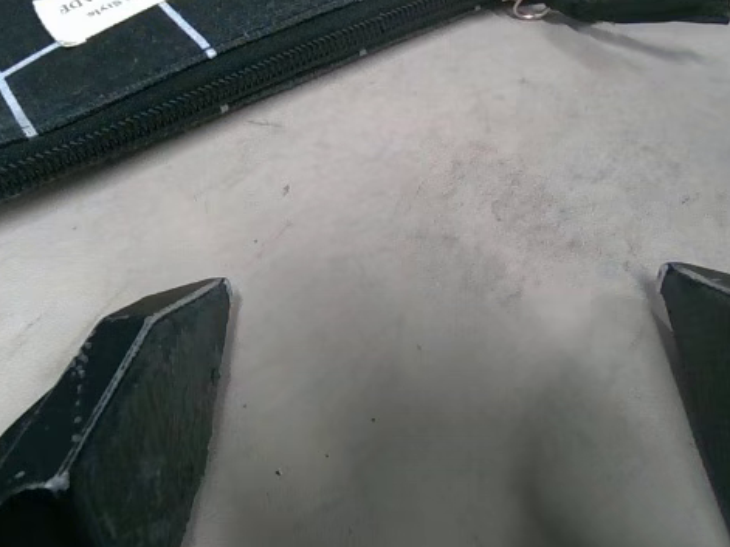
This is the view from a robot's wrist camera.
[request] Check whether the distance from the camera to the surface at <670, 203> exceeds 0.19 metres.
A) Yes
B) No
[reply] B
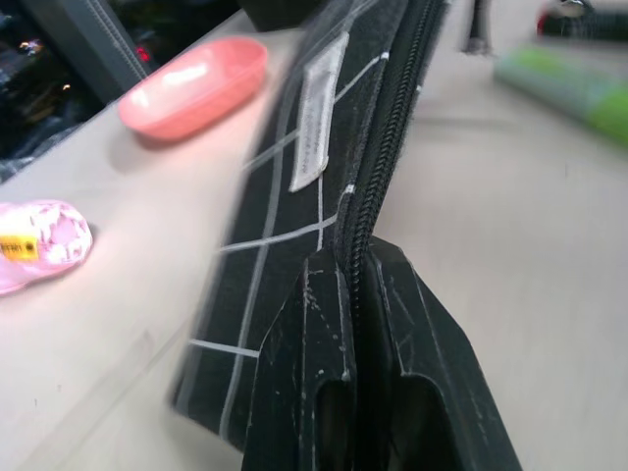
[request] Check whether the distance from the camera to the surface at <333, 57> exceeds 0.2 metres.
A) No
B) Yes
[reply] A
